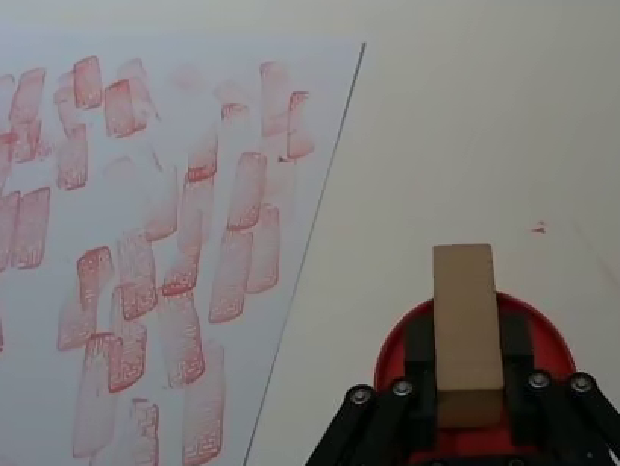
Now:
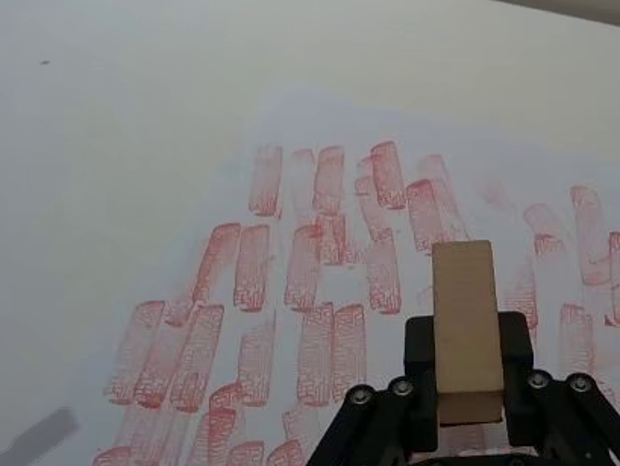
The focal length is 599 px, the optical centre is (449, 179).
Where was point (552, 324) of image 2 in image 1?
[230, 169]
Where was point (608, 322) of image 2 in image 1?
[281, 160]
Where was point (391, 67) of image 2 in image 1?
out of view
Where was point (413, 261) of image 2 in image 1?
[103, 145]
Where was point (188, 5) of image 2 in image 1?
out of view
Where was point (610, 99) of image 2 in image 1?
out of view
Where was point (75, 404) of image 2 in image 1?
out of view
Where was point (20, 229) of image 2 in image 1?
out of view
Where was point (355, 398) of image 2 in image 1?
on the gripper
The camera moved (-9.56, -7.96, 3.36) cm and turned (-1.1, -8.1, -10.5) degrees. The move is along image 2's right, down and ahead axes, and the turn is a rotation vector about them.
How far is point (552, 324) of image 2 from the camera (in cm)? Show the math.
In image 1: (230, 169)
Lens distortion: small
Without the rotation = (230, 169) rotated by (1.1, 8.1, 10.5) degrees = (327, 127)
Parallax in x = 327 - 552 = -225 px
Pixels from centre = 327 - 449 = -122 px
Depth = (focal length · move right - pixels from centre · move ahead) / parallax = (599 · (-9.56) - (-122) · 3.36) / (-225) = (-5726.44 - (-409.92)) / (-225) = -5316.52 / (-225) = 23.6 cm
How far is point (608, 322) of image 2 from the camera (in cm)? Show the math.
In image 1: (281, 160)
Lens distortion: small
Without the rotation = (281, 160) rotated by (1.1, 8.1, 10.5) degrees = (376, 127)
Parallax in x = 376 - 608 = -232 px
Pixels from centre = 376 - 449 = -73 px
Depth = (focal length · move right - pixels from centre · move ahead) / parallax = (599 · (-9.56) - (-73) · 3.36) / (-232) = (-5726.44 - (-245.28)) / (-232) = -5481.16 / (-232) = 23.6 cm
